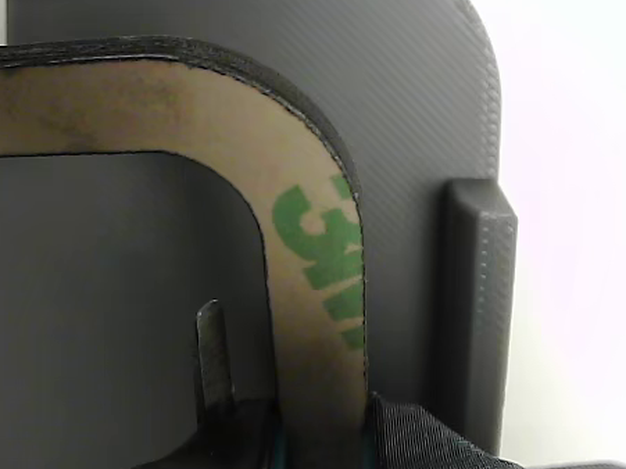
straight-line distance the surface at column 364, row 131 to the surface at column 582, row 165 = 0.071 m.
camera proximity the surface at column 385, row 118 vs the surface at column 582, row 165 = The surface at column 385, row 118.
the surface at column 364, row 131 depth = 0.158 m.
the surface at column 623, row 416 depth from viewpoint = 0.225 m.
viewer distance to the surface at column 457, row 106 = 0.160 m.
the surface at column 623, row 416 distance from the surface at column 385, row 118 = 0.113 m.
